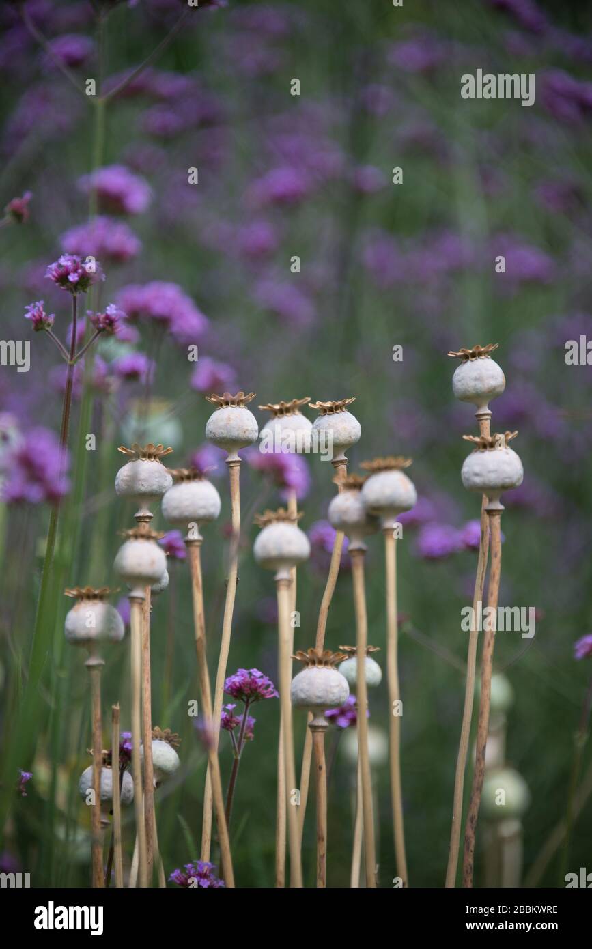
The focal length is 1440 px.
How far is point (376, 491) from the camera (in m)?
0.815
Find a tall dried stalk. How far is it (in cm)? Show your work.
Location: (224, 646)
Opposite edges: (204, 860), (238, 459)
Span in pixels = √((238 - 204)² + (860 - 459)²) = 402 px
Actual span ≈ 25.5 cm
Depth = focal length · actual span / span in pixels = 1440 · 25.5 / 402 = 91.3 cm
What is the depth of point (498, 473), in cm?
86.1
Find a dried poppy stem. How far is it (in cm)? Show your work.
Location: (472, 678)
Opposite edges: (448, 887), (491, 413)
Span in pixels = √((491 - 448)² + (887 - 413)²) = 476 px
Actual span ≈ 29.7 cm
Depth = focal length · actual span / span in pixels = 1440 · 29.7 / 476 = 89.8 cm
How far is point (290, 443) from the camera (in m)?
0.890
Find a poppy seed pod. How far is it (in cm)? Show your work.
Location: (491, 467)
Opposite edges: (491, 510), (494, 435)
Span in pixels = √((494 - 491)² + (510 - 435)²) = 75 px
Actual span ≈ 4.5 cm
Depth = focal length · actual span / span in pixels = 1440 · 4.5 / 75 = 86.4 cm
